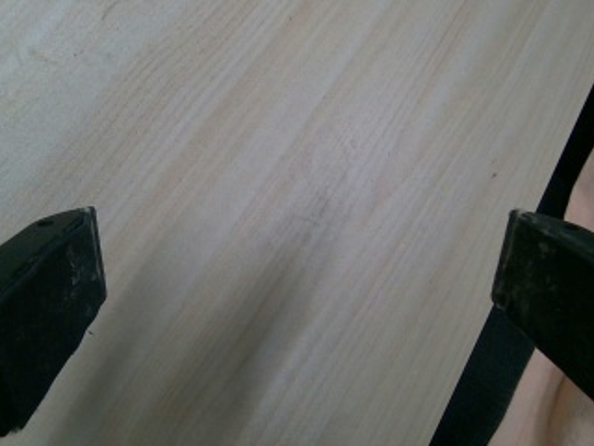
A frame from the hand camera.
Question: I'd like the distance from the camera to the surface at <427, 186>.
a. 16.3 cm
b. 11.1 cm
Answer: a. 16.3 cm

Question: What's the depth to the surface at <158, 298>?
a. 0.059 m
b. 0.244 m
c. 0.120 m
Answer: c. 0.120 m

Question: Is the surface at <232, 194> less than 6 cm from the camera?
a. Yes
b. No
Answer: b. No

